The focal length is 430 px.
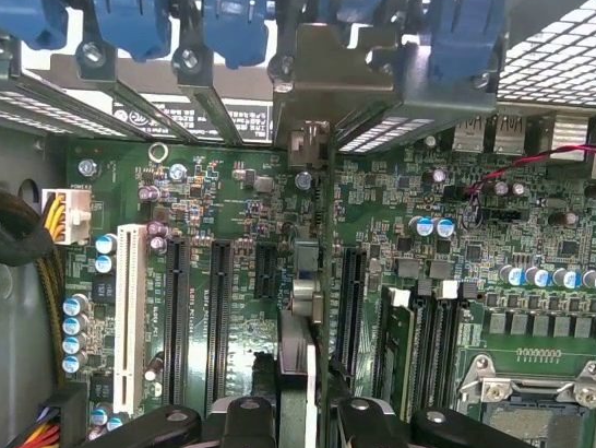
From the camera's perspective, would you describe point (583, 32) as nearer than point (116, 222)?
Yes

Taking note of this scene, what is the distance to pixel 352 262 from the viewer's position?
20.1cm

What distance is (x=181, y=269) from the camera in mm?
199

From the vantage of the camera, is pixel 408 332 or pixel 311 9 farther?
pixel 408 332

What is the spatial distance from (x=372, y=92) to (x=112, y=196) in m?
0.145

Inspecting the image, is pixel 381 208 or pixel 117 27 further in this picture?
pixel 381 208

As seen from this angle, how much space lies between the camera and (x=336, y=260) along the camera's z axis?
0.665 feet

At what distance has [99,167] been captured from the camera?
0.195m

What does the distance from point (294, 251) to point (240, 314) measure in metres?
0.041

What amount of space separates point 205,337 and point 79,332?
5.9cm

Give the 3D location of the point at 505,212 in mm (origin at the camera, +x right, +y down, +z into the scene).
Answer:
(94, -5, 199)

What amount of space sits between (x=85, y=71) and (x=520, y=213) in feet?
0.596

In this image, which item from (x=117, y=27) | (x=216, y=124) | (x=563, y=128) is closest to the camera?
(x=117, y=27)

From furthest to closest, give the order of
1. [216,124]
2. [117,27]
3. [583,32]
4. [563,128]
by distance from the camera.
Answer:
[563,128]
[216,124]
[583,32]
[117,27]

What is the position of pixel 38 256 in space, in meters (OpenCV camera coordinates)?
(-0.095, 0.012, 0.152)

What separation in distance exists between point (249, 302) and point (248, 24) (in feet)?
0.476

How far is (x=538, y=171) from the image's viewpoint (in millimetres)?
206

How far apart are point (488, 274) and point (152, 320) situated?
16.2 centimetres

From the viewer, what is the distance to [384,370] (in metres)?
0.207

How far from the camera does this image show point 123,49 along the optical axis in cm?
8.2

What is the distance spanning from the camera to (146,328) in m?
0.200

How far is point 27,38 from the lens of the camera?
0.263ft

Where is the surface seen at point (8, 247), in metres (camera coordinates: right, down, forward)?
(-0.097, 0.008, 0.138)
